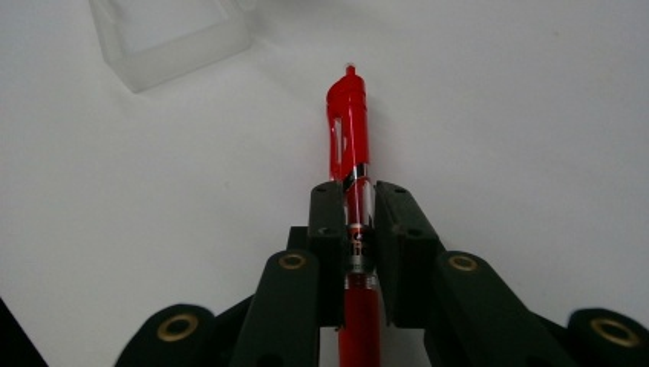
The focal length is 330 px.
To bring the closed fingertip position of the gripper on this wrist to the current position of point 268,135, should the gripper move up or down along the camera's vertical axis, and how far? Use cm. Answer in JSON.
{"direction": "up", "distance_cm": 2.9}

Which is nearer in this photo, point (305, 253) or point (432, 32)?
point (305, 253)

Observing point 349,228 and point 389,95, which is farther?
point 389,95

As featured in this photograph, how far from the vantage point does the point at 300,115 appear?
159 millimetres

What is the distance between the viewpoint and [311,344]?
48 millimetres

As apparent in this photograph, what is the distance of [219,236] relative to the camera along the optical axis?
13.1cm

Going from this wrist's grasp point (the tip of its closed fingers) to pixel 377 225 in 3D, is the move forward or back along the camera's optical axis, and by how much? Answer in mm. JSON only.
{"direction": "back", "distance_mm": 22}

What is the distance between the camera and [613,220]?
0.400 ft

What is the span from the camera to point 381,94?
16.2 centimetres

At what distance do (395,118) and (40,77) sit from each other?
20.0 centimetres

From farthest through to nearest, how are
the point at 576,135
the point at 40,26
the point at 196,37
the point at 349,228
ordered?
the point at 40,26 → the point at 196,37 → the point at 576,135 → the point at 349,228

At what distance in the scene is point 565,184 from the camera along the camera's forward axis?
131 millimetres

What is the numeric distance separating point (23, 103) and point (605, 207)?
0.916 feet

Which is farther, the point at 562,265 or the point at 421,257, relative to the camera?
the point at 562,265

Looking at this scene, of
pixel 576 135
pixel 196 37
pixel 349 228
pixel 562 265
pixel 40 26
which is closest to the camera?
pixel 349 228

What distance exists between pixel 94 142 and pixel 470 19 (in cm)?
20.9

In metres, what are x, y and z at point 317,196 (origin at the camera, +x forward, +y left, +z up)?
(0.090, 0.002, -0.004)

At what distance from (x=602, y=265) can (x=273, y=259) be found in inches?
4.60

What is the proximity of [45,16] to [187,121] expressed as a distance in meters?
0.156

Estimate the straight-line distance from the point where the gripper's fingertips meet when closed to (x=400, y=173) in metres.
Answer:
0.037

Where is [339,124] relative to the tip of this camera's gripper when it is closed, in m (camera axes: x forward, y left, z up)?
(0.006, 0.003, 0.027)

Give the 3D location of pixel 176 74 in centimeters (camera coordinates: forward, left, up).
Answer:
(17.7, 7.9, 5.9)

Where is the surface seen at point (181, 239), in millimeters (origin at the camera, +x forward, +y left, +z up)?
(131, 56, -22)

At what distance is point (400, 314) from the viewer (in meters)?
0.074

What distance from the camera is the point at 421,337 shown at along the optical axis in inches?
4.19

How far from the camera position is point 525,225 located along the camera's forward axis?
0.124 metres

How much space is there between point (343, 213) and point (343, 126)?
40mm
